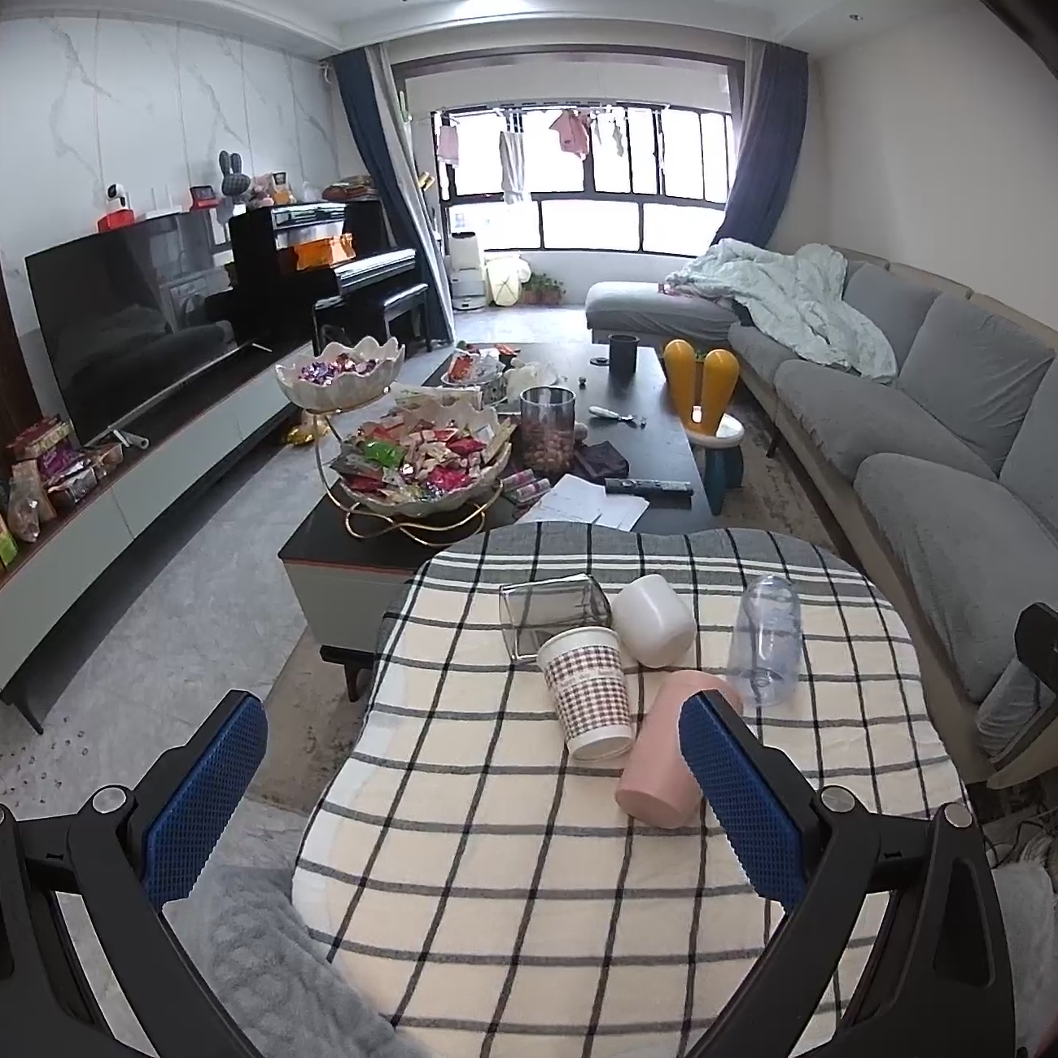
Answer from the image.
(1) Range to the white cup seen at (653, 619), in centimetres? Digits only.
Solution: 41.6
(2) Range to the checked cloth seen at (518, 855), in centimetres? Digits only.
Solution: 31.4
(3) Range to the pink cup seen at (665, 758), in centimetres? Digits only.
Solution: 30.6
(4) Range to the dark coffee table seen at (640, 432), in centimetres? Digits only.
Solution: 102.7
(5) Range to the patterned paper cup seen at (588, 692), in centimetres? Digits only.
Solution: 36.0
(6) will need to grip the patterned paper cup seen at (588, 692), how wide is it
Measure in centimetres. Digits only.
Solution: 5.8
